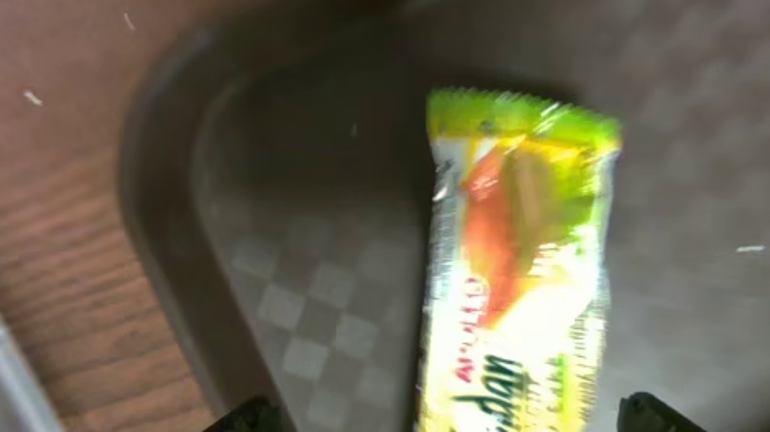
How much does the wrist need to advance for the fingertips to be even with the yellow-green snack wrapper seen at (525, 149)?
~7.1 centimeters
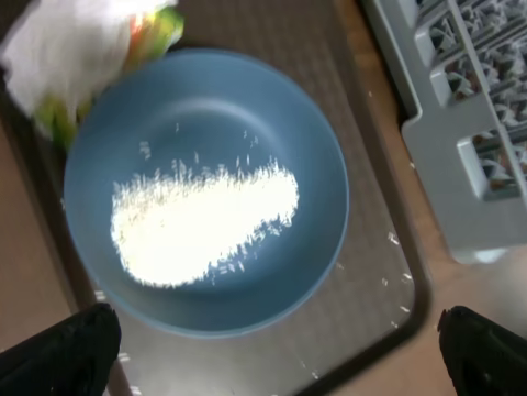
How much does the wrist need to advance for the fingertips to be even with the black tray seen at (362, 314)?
~18.7 centimeters
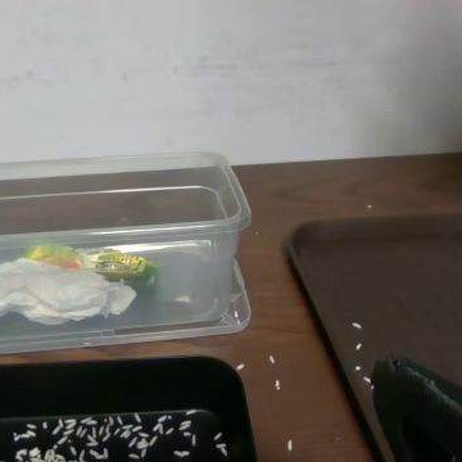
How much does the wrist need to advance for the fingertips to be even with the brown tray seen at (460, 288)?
~23.4 centimeters
